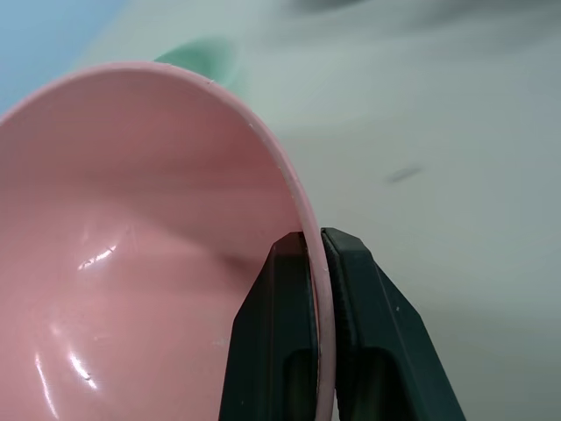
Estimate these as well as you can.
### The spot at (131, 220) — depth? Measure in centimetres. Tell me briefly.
Depth: 13.9 centimetres.

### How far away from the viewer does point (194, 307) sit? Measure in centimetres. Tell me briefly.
It's 12.9 centimetres away.

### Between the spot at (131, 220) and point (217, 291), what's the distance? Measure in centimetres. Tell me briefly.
Looks like 4.7 centimetres.

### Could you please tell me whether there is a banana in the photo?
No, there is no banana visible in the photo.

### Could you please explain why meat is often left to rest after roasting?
Resting lets the juices settle back through the meat, so less is lost when it is carved.

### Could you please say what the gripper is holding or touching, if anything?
The rim of a pink bowl-like object.

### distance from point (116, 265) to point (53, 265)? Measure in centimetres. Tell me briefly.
Looks like 2.6 centimetres.

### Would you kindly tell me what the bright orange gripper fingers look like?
The gripper fingers are actually dark, close to black, rather than bright orange.

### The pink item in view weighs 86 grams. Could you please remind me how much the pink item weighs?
The pink item weighs 86 grams.

